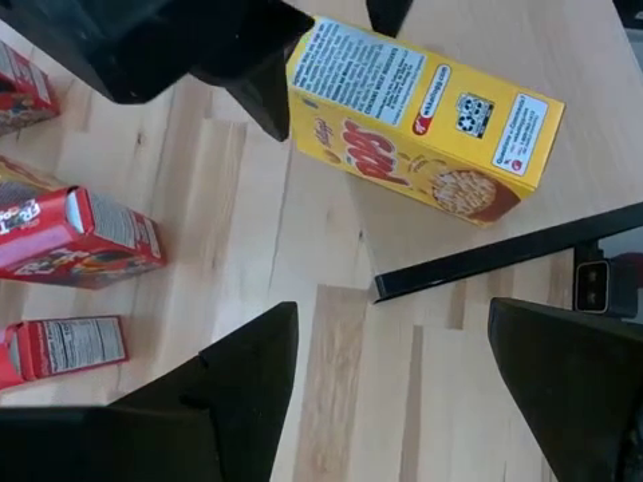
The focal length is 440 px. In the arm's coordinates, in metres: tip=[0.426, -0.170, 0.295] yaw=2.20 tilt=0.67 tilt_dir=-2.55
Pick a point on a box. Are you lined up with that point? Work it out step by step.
Box: at (422, 114)
Going straight down, the gripper lands at: (355, 367)
Error right in the picture ~ 0.022 m
Error up in the picture ~ 0.099 m
Picture right, in the arm's axes = (cos(yaw), sin(yaw)) = (cos(2.20), sin(2.20)) = (-0.589, 0.808)
Picture up, in the arm's axes = (-sin(yaw), cos(yaw)) = (-0.808, -0.589)
Move = error right * picture right + error up * picture up = 0.022 * (-0.589, 0.808) + 0.099 * (-0.808, -0.589) = (-0.093, -0.041) m
New position = tip + move = (0.426, -0.170) + (-0.093, -0.041) = (0.333, -0.211) m
Distance to move = sqrt((-0.093)**2 + (-0.041)**2) = 0.102 m
Lined up (within 0.02 m)? 0.102 >= 0.02, so no
